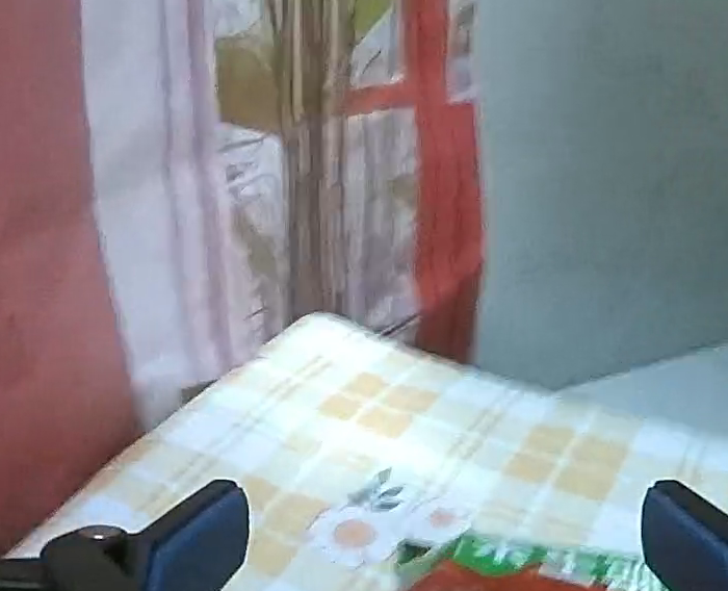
The estimated depth of the surface at <525, 376> from the camera is 1176 mm.
The distance between the camera and the surface at <707, 163> comes out to 1100 mm.
From where the picture was taken, the table located at <448, 437> is about 372 mm away.
From where the picture was taken, the surface at <300, 99> is about 470 mm away.
In the depth comparison of the surface at <384, 27> and the surface at <17, 87>, the closer one is the surface at <17, 87>.
Checking the surface at <406, 219> against the surface at <615, 383>, the farther from the camera turns out to be the surface at <615, 383>.
